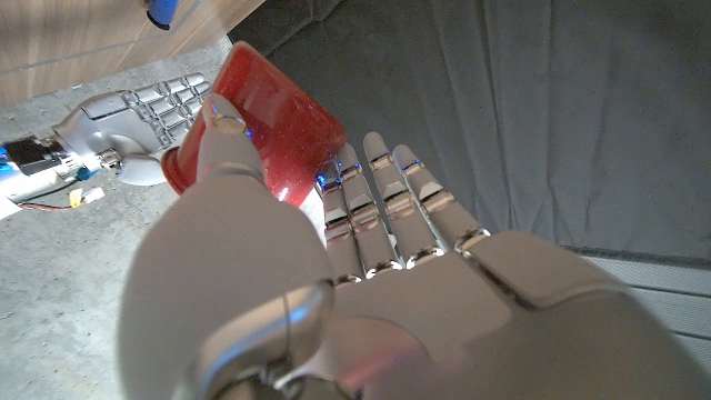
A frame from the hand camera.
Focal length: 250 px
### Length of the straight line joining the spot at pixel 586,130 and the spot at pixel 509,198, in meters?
0.222 m

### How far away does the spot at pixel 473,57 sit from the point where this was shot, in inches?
21.5 in

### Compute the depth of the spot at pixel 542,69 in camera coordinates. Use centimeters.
50.1 cm

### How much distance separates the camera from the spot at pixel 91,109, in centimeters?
33.0 cm

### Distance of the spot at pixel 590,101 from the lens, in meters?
0.493 m

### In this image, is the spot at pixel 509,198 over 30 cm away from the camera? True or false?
true

